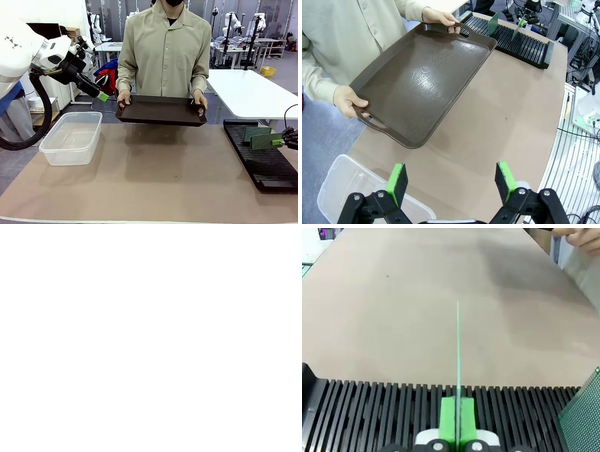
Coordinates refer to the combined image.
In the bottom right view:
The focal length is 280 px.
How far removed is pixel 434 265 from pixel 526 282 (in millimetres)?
199

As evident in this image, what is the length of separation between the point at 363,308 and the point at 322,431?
0.245 m

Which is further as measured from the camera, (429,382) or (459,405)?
(429,382)

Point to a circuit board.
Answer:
(458, 350)

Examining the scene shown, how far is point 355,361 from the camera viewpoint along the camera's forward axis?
0.334 metres

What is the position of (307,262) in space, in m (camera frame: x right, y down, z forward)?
(-0.498, -0.268, 0.833)

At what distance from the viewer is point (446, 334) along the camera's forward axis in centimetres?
39.1

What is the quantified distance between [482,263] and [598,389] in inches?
17.73

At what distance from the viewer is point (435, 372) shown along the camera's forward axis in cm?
33.3

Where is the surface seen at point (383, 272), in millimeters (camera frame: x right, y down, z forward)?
(-137, -136, 530)

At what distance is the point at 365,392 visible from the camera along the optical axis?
0.273 metres

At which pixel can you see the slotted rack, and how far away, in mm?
[347,414], 253 mm

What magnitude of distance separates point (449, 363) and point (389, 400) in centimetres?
10.2

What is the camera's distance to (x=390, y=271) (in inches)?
21.11

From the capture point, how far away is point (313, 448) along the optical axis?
0.705ft

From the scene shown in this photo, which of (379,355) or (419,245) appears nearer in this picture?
(379,355)

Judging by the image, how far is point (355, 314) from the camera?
0.414 metres

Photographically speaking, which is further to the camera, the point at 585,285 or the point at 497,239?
the point at 497,239

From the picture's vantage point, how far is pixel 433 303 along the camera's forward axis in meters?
0.452
